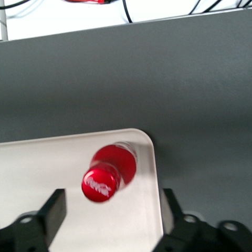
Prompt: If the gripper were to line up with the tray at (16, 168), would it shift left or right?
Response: Left

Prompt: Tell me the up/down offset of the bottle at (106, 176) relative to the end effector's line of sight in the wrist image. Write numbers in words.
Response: Up one centimetre

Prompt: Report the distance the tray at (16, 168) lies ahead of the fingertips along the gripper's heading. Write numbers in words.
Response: Seventeen centimetres

